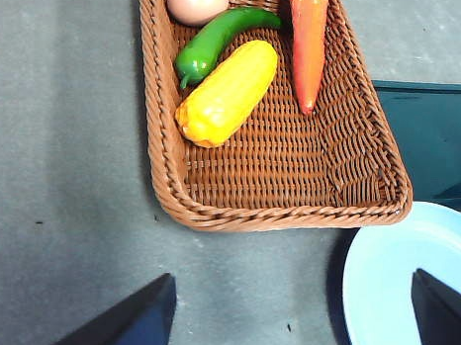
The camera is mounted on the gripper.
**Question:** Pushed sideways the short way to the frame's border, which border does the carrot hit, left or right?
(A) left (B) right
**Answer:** B

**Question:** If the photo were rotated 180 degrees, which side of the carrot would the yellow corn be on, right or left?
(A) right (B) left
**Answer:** A

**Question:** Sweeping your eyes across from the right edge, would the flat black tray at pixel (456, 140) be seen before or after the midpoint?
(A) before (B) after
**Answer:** A

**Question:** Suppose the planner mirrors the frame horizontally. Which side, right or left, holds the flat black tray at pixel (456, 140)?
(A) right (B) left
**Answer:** B

